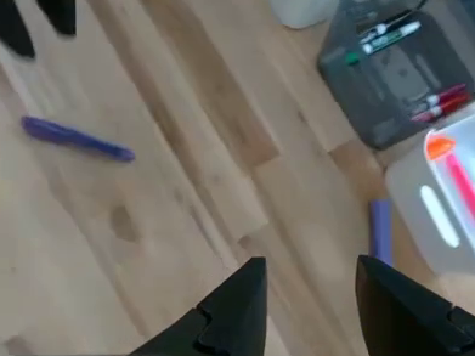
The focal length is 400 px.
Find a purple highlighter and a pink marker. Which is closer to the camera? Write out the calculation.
Purple highlighter: pixel (45, 130), depth ≈ 31.5 cm
Pink marker: pixel (469, 193), depth ≈ 41.1 cm
Compare the depths: 31.5 < 41.1
Closer: purple highlighter
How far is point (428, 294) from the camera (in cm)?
7.9
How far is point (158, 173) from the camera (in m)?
0.339
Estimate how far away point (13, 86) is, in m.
0.321
